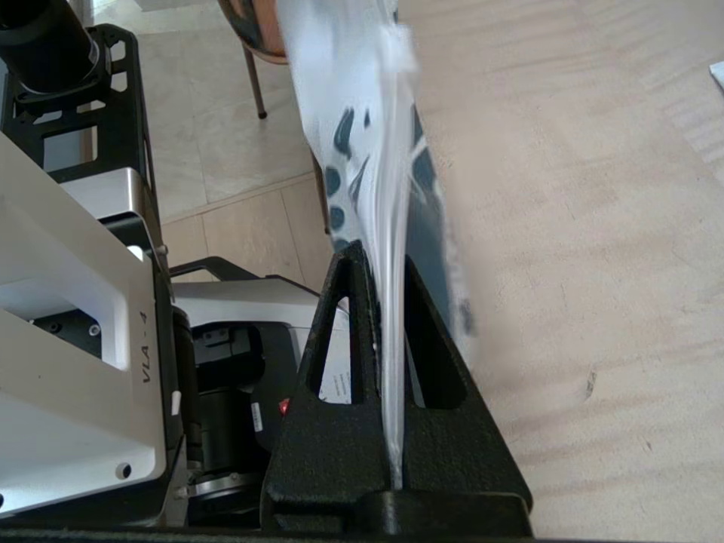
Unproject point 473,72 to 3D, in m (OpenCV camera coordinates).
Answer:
(0.056, -0.099, 0.246)

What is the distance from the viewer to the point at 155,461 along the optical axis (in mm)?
348

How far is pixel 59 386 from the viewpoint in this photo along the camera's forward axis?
249 mm

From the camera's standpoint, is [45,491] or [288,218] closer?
[45,491]

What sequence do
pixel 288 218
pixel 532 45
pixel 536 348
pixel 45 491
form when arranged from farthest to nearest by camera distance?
1. pixel 288 218
2. pixel 45 491
3. pixel 532 45
4. pixel 536 348

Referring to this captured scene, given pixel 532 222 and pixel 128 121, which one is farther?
pixel 128 121

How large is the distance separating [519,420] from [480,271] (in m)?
0.057

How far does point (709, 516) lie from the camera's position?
0.148 metres

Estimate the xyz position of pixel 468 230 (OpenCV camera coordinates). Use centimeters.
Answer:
(4.4, -1.7, 20.3)

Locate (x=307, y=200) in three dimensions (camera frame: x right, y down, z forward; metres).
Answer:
(-0.131, -0.172, 1.172)

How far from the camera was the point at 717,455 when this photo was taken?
0.157 m

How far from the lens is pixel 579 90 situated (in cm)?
23.3

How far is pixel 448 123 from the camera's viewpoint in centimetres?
23.2

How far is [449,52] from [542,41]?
46 millimetres

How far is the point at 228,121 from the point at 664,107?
1.245 metres

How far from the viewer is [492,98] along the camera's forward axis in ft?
0.776

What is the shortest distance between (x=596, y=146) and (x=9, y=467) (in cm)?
38.5

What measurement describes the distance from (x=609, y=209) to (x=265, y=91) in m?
1.287

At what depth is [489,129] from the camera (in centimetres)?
22.7

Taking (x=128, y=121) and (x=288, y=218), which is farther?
(x=288, y=218)

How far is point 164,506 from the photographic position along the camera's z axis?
1.144ft

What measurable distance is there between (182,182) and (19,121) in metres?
0.763

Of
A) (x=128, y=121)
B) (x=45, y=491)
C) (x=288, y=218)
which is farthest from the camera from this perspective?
(x=288, y=218)
